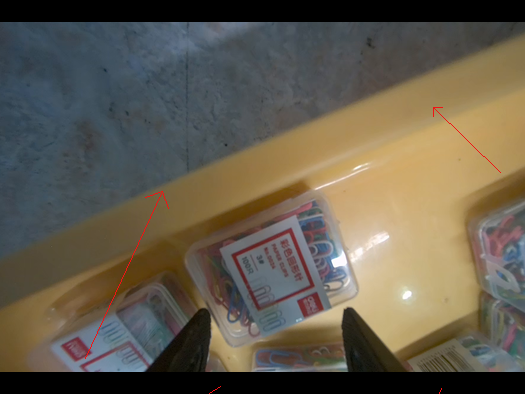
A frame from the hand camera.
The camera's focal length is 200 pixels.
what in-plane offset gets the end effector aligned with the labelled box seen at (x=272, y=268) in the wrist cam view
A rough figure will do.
Left 0 inches and up 1 inch

